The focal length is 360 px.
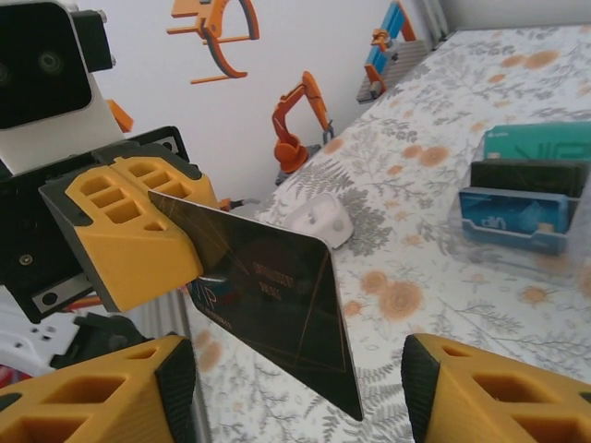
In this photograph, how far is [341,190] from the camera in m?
0.568

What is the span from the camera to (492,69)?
21.58 inches

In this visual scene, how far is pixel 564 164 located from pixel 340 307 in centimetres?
31.4

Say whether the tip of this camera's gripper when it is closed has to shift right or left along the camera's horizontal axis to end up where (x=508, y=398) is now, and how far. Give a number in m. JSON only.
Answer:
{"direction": "right", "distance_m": 0.041}

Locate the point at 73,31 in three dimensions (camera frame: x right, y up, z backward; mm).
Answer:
(-88, 75, -142)

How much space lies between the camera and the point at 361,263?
0.443 metres

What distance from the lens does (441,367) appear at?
7.2cm

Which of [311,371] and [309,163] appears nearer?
[311,371]

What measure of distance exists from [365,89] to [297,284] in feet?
2.487

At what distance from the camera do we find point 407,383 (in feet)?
0.297

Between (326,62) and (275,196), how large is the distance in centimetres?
28.5

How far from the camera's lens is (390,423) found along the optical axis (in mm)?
305

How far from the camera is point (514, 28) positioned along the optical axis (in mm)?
592

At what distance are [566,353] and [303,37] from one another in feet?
2.058

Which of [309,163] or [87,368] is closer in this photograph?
[87,368]

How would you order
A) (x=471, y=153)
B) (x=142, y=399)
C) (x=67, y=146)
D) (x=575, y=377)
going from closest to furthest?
(x=142, y=399) < (x=67, y=146) < (x=575, y=377) < (x=471, y=153)

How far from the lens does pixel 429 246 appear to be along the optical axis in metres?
0.402

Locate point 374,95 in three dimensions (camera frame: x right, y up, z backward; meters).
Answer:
(0.168, 0.270, -0.783)

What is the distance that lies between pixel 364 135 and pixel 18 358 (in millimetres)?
561

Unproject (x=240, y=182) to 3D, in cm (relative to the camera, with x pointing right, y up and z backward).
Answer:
(-11.4, 7.8, -74.1)

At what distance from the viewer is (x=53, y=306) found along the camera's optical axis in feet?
0.554

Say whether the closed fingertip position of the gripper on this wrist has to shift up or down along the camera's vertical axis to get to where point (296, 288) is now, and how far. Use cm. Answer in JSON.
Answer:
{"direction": "up", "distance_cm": 1.8}

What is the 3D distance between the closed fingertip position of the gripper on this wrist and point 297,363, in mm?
10

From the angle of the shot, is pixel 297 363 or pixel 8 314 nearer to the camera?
pixel 297 363

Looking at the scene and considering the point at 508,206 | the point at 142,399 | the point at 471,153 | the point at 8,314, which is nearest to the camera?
the point at 142,399

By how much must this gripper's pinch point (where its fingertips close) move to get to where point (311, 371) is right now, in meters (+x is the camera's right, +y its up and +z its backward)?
(0.004, -0.006, -0.004)

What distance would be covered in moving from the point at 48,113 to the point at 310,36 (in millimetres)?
622
